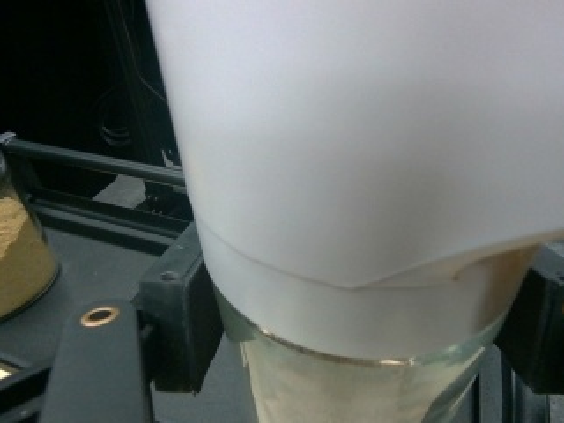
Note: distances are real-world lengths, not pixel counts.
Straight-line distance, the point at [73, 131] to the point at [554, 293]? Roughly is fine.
Around 161 centimetres
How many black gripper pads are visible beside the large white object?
Two pads
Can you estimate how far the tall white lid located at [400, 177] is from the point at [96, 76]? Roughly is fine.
Around 165 centimetres
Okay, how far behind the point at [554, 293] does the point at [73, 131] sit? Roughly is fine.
Around 136 centimetres
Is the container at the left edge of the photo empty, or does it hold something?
It holds a tan, powdery substance
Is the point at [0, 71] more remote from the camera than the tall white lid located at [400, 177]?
Yep
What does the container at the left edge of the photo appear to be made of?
It appears to be made of clear glass or a similar transparent material.
